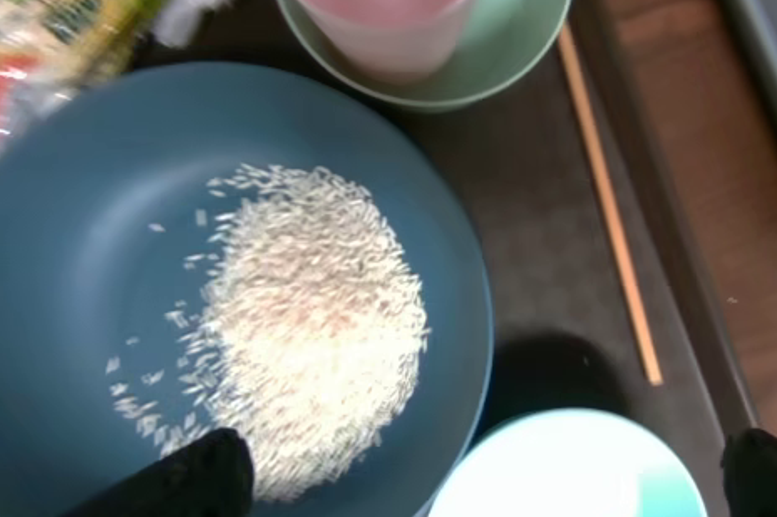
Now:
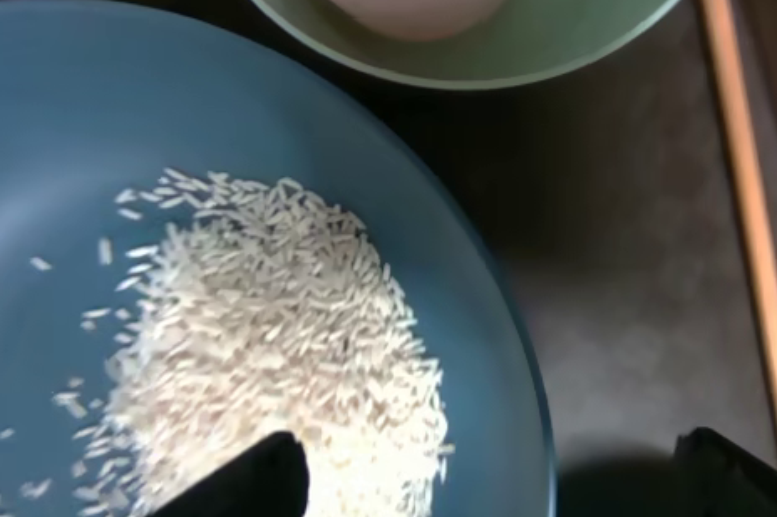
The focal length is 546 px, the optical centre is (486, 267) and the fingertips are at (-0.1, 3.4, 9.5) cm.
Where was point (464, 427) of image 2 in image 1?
[439, 315]
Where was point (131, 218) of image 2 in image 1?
[217, 195]
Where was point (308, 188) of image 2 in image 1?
[334, 172]
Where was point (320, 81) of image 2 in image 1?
[354, 102]
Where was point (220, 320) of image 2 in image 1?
[280, 254]
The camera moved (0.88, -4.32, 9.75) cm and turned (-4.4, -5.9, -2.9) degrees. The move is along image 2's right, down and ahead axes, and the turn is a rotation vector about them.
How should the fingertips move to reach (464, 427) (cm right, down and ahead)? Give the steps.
Match in image 1: (439, 315)
Lens distortion: small
With the camera's turn undone = (439, 315) rotated by (4.4, 5.9, 2.9) degrees = (494, 272)
Disparity in y = 272 - 427 = -155 px
Pixels from centre = 272 - 267 = 5 px
Depth = (focal length · move down - pixels from centre · move ahead) / disparity = (546 · (-4.32) - 5 · 9.75) / (-155) = (-2358.72 - 48.75) / (-155) = -2407.47 / (-155) = 15.5 cm
Right of the camera = (x - centre x) · depth / focal length = (464 - 486) · 15.5 / 546 = -0.6 cm
Down from the camera = (y - centre y) · depth / focal length = (427 - 267) · 15.5 / 546 = 4.5 cm
From the fingertips = (right, down, depth) - fingertips = (-0.6, 4.5, 15.5) - (-0.1, 3.4, 9.5) = (-0.5, 1.1, 6.0) cm
Between the fingers? no
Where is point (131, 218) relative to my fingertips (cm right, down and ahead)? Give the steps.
Match in image 1: (217, 195)
Lens distortion: small
With the camera's turn undone = (217, 195) rotated by (4.4, 5.9, 2.9) degrees = (285, 144)
Disparity in x = 285 - 131 = 154 px
Pixels from centre = 285 - 486 = -201 px
Depth = (focal length · move right - pixels from centre · move ahead) / disparity = (546 · 0.88 - (-201) · 9.75) / 154 = (480.48 - (-1959.75)) / 154 = 2440.23 / 154 = 15.8 cm
Right of the camera = (x - centre x) · depth / focal length = (131 - 486) · 15.8 / 546 = -10.3 cm
Down from the camera = (y - centre y) · depth / focal length = (218 - 267) · 15.8 / 546 = -1.4 cm
From the fingertips = (right, down, depth) - fingertips = (-10.3, -1.4, 15.8) - (-0.1, 3.4, 9.5) = (-10.2, -4.8, 6.3) cm
Between the fingers? no
